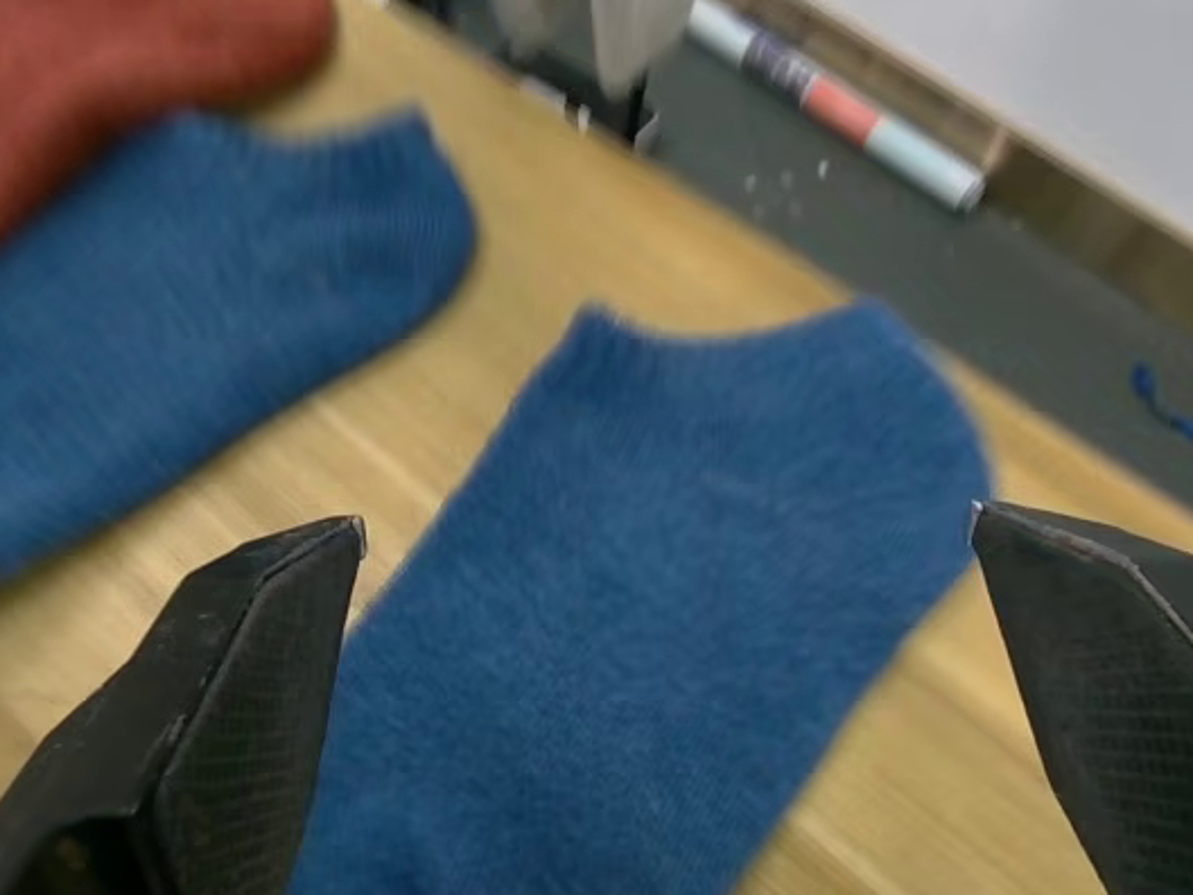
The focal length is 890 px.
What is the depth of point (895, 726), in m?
0.168
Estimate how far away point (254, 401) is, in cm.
19.7
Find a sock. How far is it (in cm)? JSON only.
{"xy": [699, 536], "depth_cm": 18.2}
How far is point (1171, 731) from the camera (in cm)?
6.9
